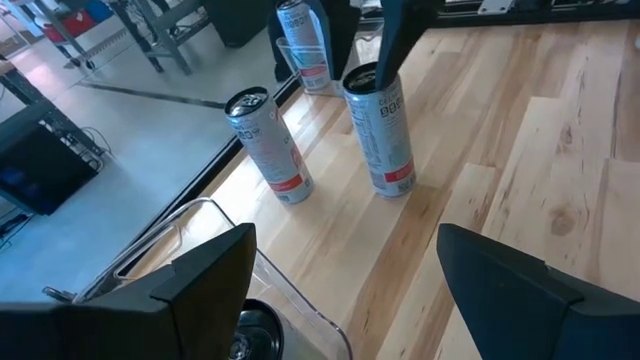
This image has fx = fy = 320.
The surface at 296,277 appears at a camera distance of 37 cm.
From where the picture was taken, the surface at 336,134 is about 53 cm away.
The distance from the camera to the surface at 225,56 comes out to 353 cm.
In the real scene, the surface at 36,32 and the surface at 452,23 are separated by 439 cm, point to point.
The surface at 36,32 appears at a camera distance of 334 cm.
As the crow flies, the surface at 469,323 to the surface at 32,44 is 467 cm.
